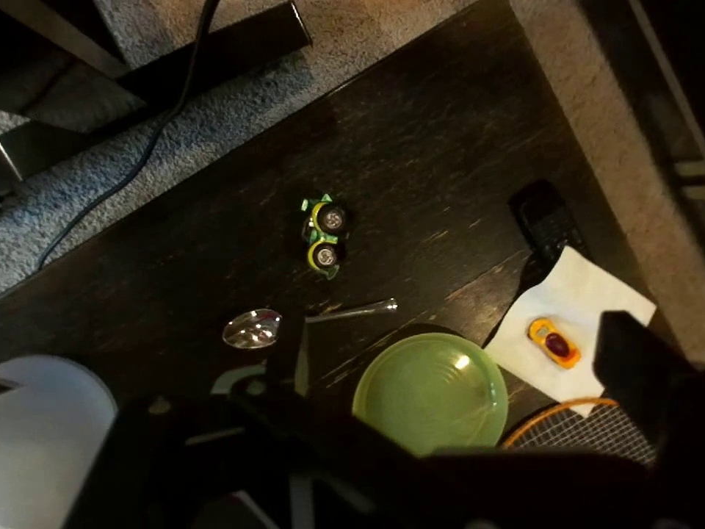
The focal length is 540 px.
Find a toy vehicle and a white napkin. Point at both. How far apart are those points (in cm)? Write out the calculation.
Toy vehicle: pixel (557, 346), depth ≈ 63.0 cm
White napkin: pixel (579, 291), depth ≈ 62.7 cm
Difference in the image plane ≈ 6.9 cm
Depth difference = 63.0 − 62.7 = 0.3 cm
Straight-line distance = √(difference in the image plane² + depth difference²) = √(6.9² + 0.3²) = 6.9 cm
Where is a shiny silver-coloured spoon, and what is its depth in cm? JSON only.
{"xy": [250, 333], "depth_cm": 59.5}
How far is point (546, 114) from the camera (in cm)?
60.7
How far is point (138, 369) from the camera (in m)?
0.597
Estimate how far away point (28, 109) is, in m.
0.663
